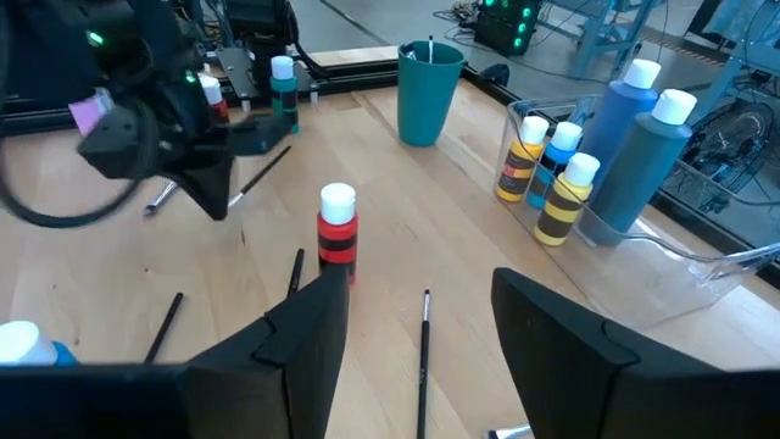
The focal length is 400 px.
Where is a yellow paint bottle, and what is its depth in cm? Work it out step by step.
Pixel: (527, 148)
Edge pixels: (504, 200), (540, 117)
Apparent size = sqrt((540 - 504)^2 + (200 - 117)^2) = 90 px
Real size ≈ 10.4 cm
Depth = focal length * real size / apparent size = 400 * 10.4 / 90 = 46.2 cm
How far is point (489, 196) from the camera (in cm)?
48.8
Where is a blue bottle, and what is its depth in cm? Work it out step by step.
Pixel: (562, 146)
Edge pixels: (531, 205), (574, 123)
Apparent size = sqrt((574 - 531)^2 + (205 - 123)^2) = 93 px
Real size ≈ 10.4 cm
Depth = focal length * real size / apparent size = 400 * 10.4 / 93 = 44.7 cm
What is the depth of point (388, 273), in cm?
38.1
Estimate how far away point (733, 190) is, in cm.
155.8
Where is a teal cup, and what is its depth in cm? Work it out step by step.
Pixel: (427, 78)
Edge pixels: (397, 92), (452, 94)
Apparent size = sqrt((452 - 397)^2 + (94 - 92)^2) = 55 px
Real size ≈ 7.2 cm
Depth = focal length * real size / apparent size = 400 * 7.2 / 55 = 52.4 cm
